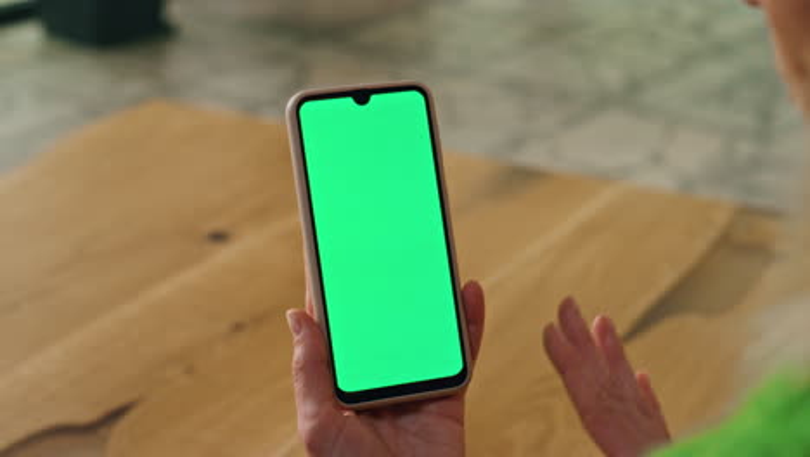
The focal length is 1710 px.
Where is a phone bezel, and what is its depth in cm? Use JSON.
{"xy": [315, 262], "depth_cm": 84.7}
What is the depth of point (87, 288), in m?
0.975
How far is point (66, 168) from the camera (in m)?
1.121
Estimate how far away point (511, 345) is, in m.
0.949
